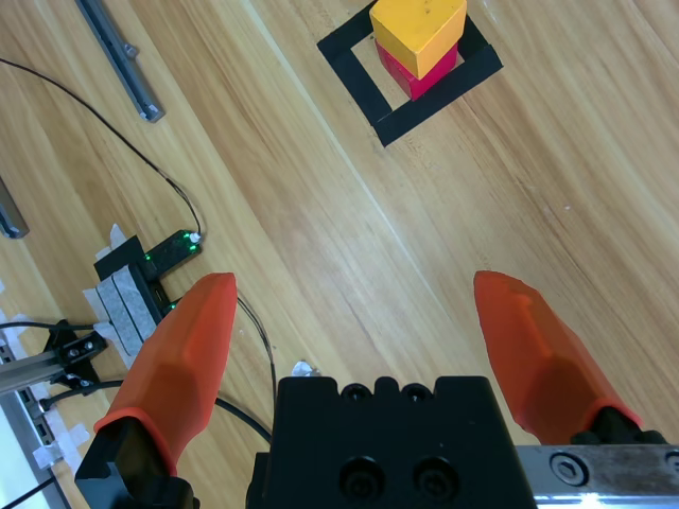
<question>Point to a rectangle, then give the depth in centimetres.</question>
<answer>(355, 77), 32.6 centimeters</answer>
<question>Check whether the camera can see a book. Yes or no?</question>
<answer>no</answer>
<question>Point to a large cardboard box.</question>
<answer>not in frame</answer>
